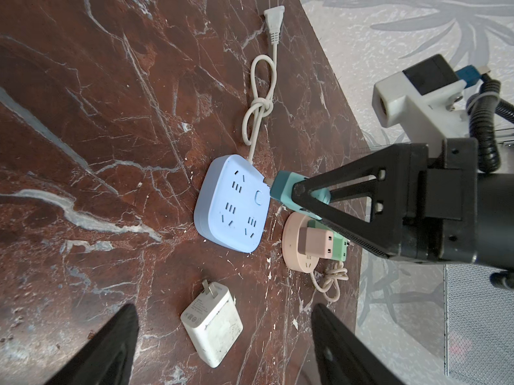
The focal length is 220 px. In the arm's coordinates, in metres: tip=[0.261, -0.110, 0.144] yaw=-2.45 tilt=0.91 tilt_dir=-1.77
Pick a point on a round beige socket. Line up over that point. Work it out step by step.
Round beige socket: at (300, 263)
Where the gripper would land: (113, 261)
Gap right in the image: about 0.281 m
Gap up in the image: about -0.045 m
Image right, in the arm's axes = (cos(yaw), sin(yaw)) = (cos(-2.45), sin(-2.45)) = (-0.770, -0.638)
Image up, in the arm's axes = (-sin(yaw), cos(yaw)) = (0.638, -0.770)
Move = gap right * image right + gap up * image up = 0.281 * (-0.770, -0.638) + (-0.045) * (0.638, -0.770) = (-0.245, -0.145) m
New position = tip + move = (0.261, -0.110) + (-0.245, -0.145) = (0.016, -0.255) m
Distance to move = sqrt((-0.245)^2 + (-0.145)^2) = 0.285 m
Lined up before the move (within 0.02 m)? 0.285 >= 0.02, so no
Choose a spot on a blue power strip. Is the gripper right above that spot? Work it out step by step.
Blue power strip: at (231, 210)
Where the gripper would land: (113, 261)
Gap right in the image: about 0.113 m
Gap up in the image: about 0.040 m
Image right, in the arm's axes = (cos(yaw), sin(yaw)) = (cos(-2.45), sin(-2.45)) = (-0.770, -0.638)
Image up, in the arm's axes = (-sin(yaw), cos(yaw)) = (0.638, -0.770)
Move = gap right * image right + gap up * image up = 0.113 * (-0.770, -0.638) + 0.040 * (0.638, -0.770) = (-0.061, -0.103) m
New position = tip + move = (0.261, -0.110) + (-0.061, -0.103) = (0.200, -0.213) m
Distance to move = sqrt((-0.061)^2 + (-0.103)^2) = 0.120 m
Lined up (within 0.02 m)? 0.120 >= 0.02, so no
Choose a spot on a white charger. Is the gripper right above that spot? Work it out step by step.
White charger: at (212, 320)
Where the gripper would land: (113, 261)
Gap right in the image: about 0.087 m
Gap up in the image: about -0.067 m
Image right, in the arm's axes = (cos(yaw), sin(yaw)) = (cos(-2.45), sin(-2.45)) = (-0.770, -0.638)
Image up, in the arm's axes = (-sin(yaw), cos(yaw)) = (0.638, -0.770)
Move = gap right * image right + gap up * image up = 0.087 * (-0.770, -0.638) + (-0.067) * (0.638, -0.770) = (-0.110, -0.004) m
New position = tip + move = (0.261, -0.110) + (-0.110, -0.004) = (0.151, -0.114) m
Distance to move = sqrt((-0.110)^2 + (-0.004)^2) = 0.110 m
Lined up (within 0.02 m)? 0.110 >= 0.02, so no
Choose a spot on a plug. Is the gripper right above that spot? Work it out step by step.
Plug: at (274, 14)
Where the gripper would land: (113, 261)
Gap right in the image: about 0.210 m
Gap up in the image: about 0.318 m
Image right, in the arm's axes = (cos(yaw), sin(yaw)) = (cos(-2.45), sin(-2.45)) = (-0.770, -0.638)
Image up, in the arm's axes = (-sin(yaw), cos(yaw)) = (0.638, -0.770)
Move = gap right * image right + gap up * image up = 0.210 * (-0.770, -0.638) + 0.318 * (0.638, -0.770) = (0.041, -0.379) m
New position = tip + move = (0.261, -0.110) + (0.041, -0.379) = (0.302, -0.489) m
Distance to move = sqrt(0.041^2 + (-0.379)^2) = 0.381 m
Lined up (within 0.02 m)? 0.381 >= 0.02, so no
